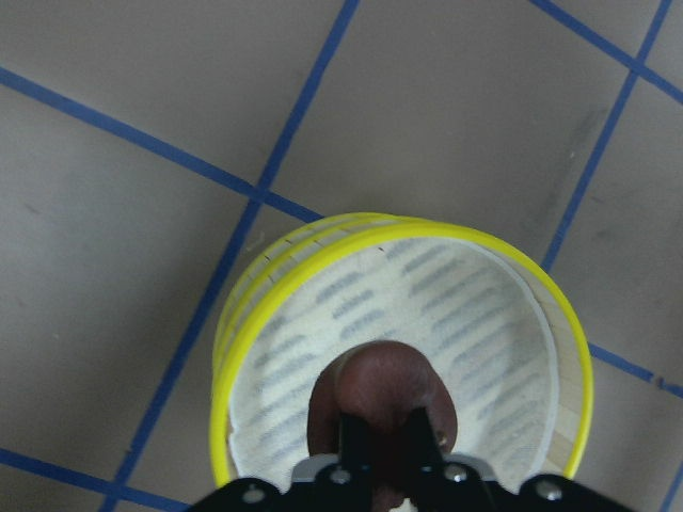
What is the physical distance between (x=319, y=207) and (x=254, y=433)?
168 millimetres

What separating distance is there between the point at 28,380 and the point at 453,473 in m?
0.332

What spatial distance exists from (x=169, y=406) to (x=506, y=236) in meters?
0.296

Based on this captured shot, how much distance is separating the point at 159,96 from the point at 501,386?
302 millimetres

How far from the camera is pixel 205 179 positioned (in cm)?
35.2

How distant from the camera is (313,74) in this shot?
36.2 centimetres

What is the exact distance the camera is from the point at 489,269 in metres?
0.313

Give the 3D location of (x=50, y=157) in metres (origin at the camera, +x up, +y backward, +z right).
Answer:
(0.065, -0.327, -0.196)

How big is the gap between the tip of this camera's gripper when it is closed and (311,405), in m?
0.025

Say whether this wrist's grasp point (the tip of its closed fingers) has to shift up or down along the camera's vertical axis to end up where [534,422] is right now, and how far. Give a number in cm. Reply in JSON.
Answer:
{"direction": "down", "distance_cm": 5.4}

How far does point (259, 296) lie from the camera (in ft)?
0.880

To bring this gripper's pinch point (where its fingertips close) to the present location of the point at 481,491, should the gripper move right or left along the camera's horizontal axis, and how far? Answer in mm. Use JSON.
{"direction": "right", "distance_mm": 18}

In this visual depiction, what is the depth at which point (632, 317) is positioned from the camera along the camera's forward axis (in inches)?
17.72

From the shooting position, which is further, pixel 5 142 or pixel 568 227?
pixel 568 227

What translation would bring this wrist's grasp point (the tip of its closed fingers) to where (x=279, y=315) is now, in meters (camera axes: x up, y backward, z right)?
(0.024, -0.124, -0.051)

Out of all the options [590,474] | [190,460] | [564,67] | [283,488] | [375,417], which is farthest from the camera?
[590,474]

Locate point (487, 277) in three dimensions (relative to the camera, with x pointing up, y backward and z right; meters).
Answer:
(-0.014, -0.314, 0.090)

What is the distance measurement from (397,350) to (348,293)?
14.2 cm

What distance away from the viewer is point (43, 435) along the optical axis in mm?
343

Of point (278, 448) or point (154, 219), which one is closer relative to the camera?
point (278, 448)

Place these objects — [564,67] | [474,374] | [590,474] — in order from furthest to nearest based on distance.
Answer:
[590,474], [564,67], [474,374]

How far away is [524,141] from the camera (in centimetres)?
40.8

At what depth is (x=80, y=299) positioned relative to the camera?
0.340 metres

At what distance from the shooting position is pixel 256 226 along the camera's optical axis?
363mm

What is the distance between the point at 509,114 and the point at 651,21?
0.160 meters

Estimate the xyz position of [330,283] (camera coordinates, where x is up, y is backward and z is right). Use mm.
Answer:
(-17, -291, -9)

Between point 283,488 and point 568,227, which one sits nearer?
point 283,488
